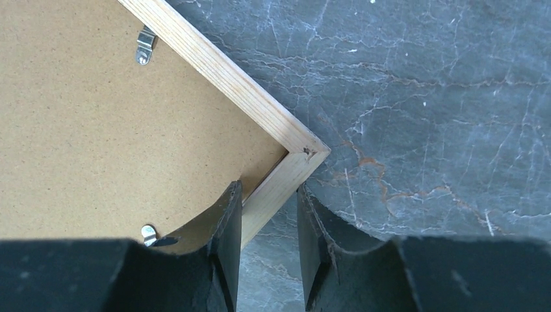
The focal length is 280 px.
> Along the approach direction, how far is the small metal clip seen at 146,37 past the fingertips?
5.6 centimetres
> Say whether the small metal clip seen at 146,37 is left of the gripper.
yes
